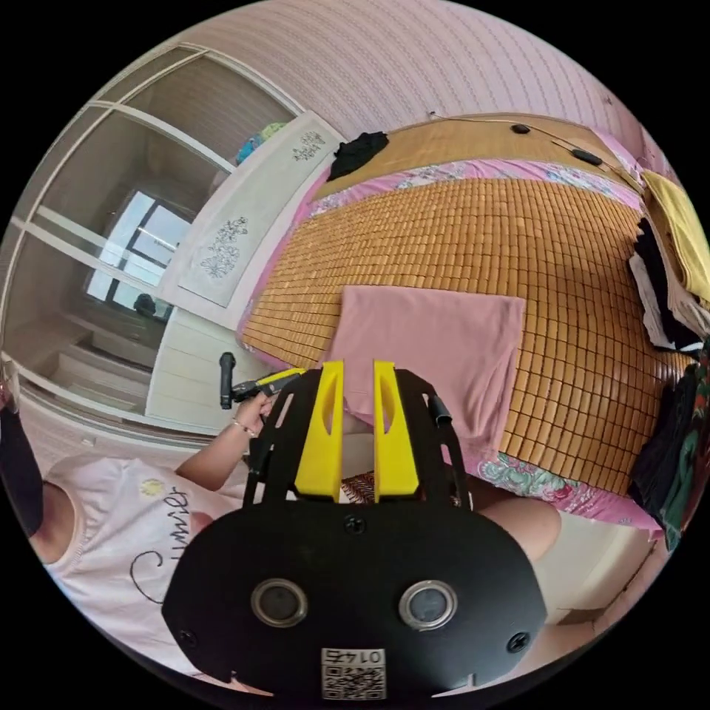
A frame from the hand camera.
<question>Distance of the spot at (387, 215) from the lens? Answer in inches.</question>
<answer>Its depth is about 28.6 inches.</answer>
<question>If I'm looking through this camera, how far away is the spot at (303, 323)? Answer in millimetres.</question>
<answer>I'd estimate 805 millimetres.</answer>
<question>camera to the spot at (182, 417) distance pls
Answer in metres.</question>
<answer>About 1.283 metres from the camera.</answer>
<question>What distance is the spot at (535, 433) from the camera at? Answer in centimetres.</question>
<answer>Around 29.6 centimetres.</answer>
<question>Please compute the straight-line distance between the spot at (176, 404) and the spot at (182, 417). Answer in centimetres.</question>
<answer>They're about 12.1 centimetres apart.</answer>
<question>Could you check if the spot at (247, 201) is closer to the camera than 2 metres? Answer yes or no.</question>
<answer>yes</answer>
